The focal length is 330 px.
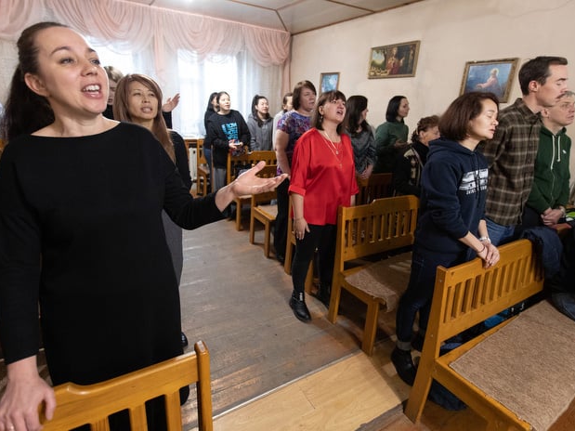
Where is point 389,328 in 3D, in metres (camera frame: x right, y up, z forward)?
(0.65, -0.72, 2.10)

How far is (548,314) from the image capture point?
1.55 metres

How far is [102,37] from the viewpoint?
14.7 feet

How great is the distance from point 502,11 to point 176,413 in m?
3.71

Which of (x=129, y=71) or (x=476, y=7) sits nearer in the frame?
(x=476, y=7)

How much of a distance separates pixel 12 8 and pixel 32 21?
0.24 metres

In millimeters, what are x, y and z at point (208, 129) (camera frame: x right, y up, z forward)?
(-873, 954, 3744)

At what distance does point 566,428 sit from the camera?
146cm

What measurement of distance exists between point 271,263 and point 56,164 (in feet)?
7.42

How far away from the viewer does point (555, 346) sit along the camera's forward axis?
1.35 m

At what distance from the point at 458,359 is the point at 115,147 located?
1.40 m

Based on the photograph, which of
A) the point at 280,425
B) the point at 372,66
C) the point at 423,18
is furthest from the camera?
the point at 372,66

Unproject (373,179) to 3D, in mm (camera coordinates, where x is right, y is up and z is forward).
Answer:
(721, 297, 2752)

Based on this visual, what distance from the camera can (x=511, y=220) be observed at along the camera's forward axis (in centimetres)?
174

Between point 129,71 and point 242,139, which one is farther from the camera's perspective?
point 129,71

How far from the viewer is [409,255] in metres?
2.11

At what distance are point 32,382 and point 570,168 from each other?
137 inches

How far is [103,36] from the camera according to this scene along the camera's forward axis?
448 cm

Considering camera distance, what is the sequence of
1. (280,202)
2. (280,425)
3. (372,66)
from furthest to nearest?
1. (372,66)
2. (280,202)
3. (280,425)

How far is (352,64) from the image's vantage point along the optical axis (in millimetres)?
4505

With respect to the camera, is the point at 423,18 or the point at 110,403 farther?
the point at 423,18

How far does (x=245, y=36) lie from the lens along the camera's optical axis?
5.36 meters

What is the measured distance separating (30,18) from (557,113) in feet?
17.7
